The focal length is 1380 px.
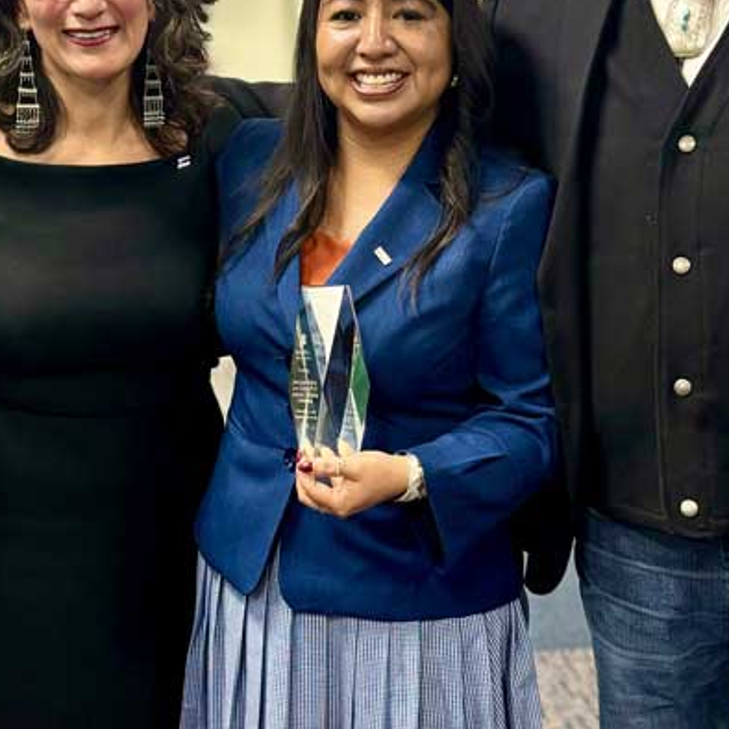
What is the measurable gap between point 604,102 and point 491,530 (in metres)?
0.50

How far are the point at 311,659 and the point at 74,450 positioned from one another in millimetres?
388

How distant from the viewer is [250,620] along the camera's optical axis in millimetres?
1595

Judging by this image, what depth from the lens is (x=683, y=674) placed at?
5.38 ft

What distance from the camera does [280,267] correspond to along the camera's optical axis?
1575 millimetres

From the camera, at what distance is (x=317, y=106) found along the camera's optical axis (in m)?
1.62

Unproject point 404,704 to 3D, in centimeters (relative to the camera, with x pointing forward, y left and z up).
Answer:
(155, -4, -37)

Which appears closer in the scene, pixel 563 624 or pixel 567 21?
pixel 567 21

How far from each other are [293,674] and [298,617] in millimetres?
63

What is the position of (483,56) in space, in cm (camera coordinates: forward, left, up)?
(158, -14, 36)

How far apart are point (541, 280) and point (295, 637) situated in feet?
1.59

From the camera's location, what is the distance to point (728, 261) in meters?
1.50

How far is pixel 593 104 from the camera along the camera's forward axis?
5.11 ft

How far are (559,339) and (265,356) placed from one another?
1.09 feet

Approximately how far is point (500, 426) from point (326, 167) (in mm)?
366

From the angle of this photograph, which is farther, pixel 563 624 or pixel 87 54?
pixel 563 624

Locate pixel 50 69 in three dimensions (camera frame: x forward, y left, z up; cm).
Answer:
(171, 40, 37)

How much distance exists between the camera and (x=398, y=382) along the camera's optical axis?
1.53 metres

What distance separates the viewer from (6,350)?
1.64 metres

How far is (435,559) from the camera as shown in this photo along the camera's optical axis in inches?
61.2

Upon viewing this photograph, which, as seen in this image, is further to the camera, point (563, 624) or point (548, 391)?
point (563, 624)
